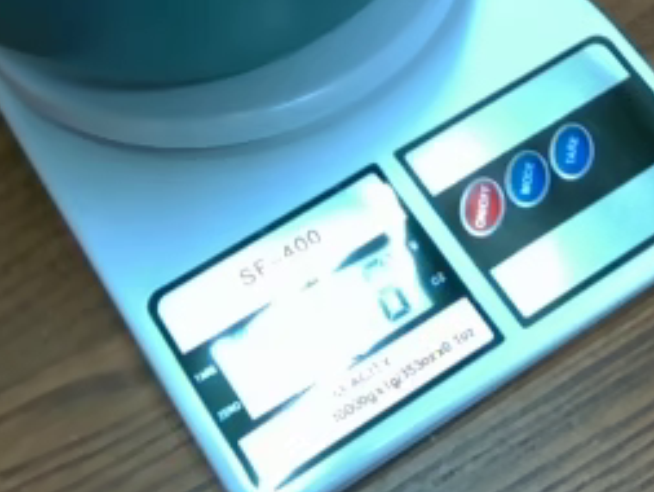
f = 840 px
If you measured straight from the surface at x=526, y=198 to the surface at x=575, y=454 with a ruler, what would you get?
Answer: Roughly 2.6 inches
Estimate the real-world distance between the surface at x=249, y=203 and the surface at x=513, y=112.
Answer: Roughly 2.9 inches
Camera-to-surface at x=513, y=112 range?
Answer: Roughly 8.8 inches
I want to know how far the surface at x=112, y=348 is from the camera.
Answer: Roughly 8.7 inches
Tell me the distance from the viewpoint to the surface at x=153, y=179.
Answer: Roughly 8.6 inches
Could you estimate how far the surface at x=611, y=384 is from the camera?
Answer: Roughly 8.2 inches
what is distance between the surface at x=112, y=348 and the surface at x=153, y=179
Answer: Roughly 1.8 inches
What depth would a depth sensor at the camera report for the surface at x=249, y=203?
Answer: Roughly 8.4 inches
